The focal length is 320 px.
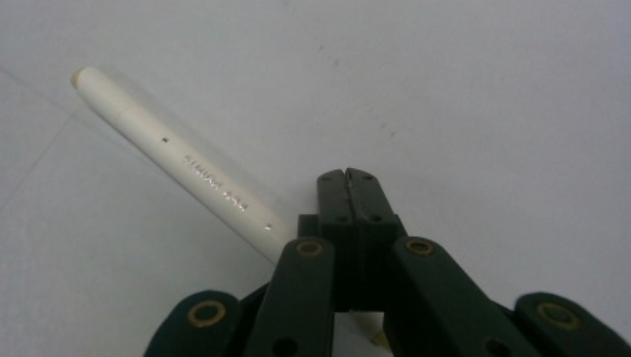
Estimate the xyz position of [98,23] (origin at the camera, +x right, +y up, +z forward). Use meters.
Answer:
(-0.093, 0.067, 0.138)

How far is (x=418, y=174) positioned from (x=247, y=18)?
0.09 m

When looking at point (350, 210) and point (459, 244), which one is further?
point (459, 244)

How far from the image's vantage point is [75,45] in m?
0.14

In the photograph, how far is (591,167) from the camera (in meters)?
0.11

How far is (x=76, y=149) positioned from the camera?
0.13 m

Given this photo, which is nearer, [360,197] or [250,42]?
[360,197]

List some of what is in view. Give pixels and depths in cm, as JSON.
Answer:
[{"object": "white pen", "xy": [179, 159], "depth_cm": 11.7}]

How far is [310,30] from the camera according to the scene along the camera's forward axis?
130 mm

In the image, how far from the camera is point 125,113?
121 mm

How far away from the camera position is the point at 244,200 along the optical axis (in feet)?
0.37

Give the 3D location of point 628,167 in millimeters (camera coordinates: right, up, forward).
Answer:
(107, 4, 110)

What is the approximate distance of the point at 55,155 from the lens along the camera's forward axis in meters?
0.13

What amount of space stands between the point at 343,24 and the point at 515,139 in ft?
0.26

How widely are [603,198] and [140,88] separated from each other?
175 mm

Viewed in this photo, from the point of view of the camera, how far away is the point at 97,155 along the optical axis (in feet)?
0.41

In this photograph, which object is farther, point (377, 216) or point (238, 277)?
point (238, 277)
